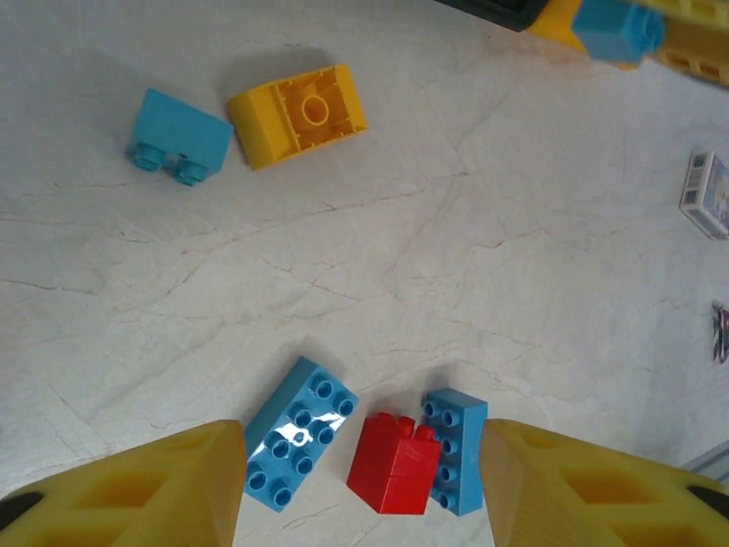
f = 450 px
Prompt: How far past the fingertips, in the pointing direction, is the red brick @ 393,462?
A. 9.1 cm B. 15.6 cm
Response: A

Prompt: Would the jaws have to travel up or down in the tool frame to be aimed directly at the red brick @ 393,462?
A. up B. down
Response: B

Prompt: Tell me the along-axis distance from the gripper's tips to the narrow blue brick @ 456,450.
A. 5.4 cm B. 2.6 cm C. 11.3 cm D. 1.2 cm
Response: C

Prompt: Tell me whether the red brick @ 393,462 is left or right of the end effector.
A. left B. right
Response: B

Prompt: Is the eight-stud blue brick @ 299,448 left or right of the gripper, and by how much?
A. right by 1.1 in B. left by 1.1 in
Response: B

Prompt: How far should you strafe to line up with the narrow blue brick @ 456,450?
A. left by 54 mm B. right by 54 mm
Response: B

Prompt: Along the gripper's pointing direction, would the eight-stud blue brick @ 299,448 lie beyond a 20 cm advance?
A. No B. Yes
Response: A

